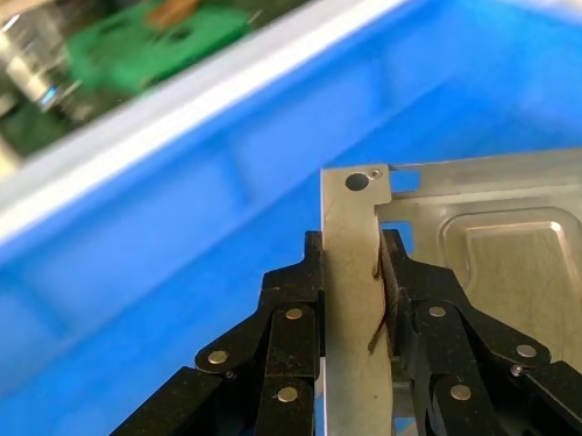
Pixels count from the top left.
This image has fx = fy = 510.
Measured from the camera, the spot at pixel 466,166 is 7.3 inches away.
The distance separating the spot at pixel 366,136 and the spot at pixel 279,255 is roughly 4.6 inches.
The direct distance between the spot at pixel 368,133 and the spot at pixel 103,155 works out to 9.3 inches.
